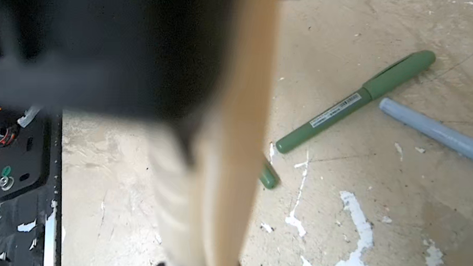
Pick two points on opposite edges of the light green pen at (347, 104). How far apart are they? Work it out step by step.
Actual size ≈ 13.9 cm
Opposite edges: (277, 149), (432, 52)
Size in the image = √((432 − 277)² + (149 − 52)²) = 183 px
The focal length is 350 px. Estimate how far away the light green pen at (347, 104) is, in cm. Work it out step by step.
Depth = focal length × actual size / size in the image = 350 × 13.9 / 183 = 26.6 cm
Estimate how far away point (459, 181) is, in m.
0.229
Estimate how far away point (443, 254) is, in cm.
21.0
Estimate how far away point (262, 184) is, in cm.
26.9
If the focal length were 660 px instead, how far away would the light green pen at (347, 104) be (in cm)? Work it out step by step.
Depth = focal length × actual size / size in the image = 660 × 13.9 / 183 = 50.1 cm
